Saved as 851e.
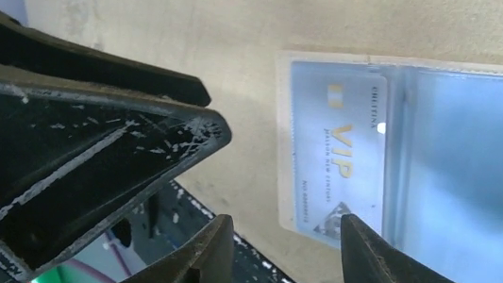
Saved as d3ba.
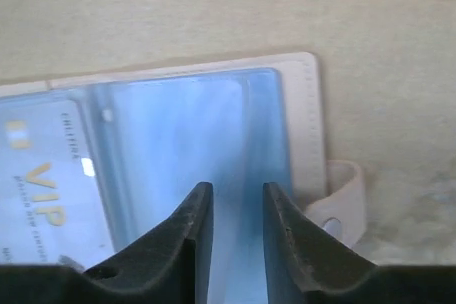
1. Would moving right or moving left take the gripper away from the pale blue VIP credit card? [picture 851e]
Left.
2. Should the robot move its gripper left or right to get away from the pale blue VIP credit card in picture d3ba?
Right.
